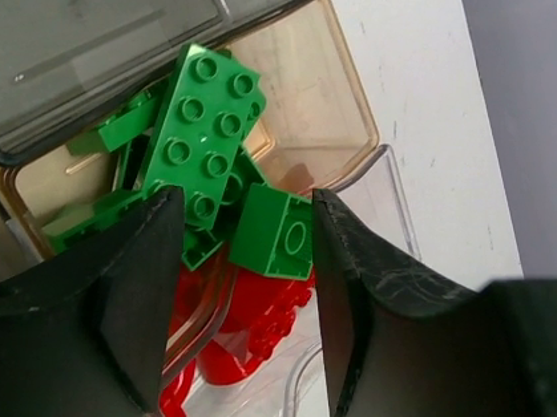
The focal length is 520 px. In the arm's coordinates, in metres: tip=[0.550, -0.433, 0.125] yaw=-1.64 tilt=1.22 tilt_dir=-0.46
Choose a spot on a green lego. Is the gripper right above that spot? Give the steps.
Green lego: pixel (270, 245)
Where the gripper would land: (84, 208)
Offset right in the image ≈ 0.039 m
Offset up in the image ≈ -0.013 m
Image right, in the arm's axes = (cos(yaw), sin(yaw)) = (cos(-1.64), sin(-1.64)) = (-0.069, -0.998)
Image up, in the arm's axes = (-sin(yaw), cos(yaw)) = (0.998, -0.069)
Move = offset right * image right + offset up * image up = 0.039 * (-0.069, -0.998) + (-0.013) * (0.998, -0.069) = (-0.016, -0.038) m
Target = tip + move = (0.550, -0.433) + (-0.016, -0.038) = (0.534, -0.471) m
Distance to move = sqrt((-0.016)^2 + (-0.038)^2) = 0.041 m
Lined up (within 0.02 m)? 0.041 >= 0.02, so no
